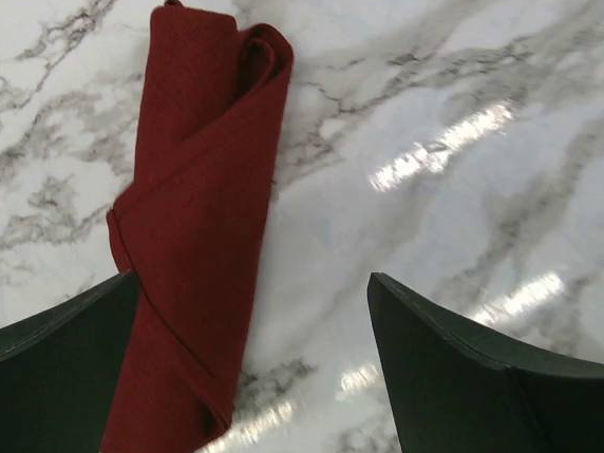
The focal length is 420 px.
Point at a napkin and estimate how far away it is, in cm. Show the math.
Pixel: (196, 257)
Edge pixels: (106, 222), (260, 247)
Size in pixels = √((260 − 106)² + (247 − 222)²) = 156 px
Real size ≈ 8.2 cm
Distance from the camera = focal length × real size / size in pixels = 420 × 8.2 / 156 = 22.1 cm
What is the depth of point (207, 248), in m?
0.208
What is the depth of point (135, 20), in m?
0.245
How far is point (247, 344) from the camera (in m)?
0.247
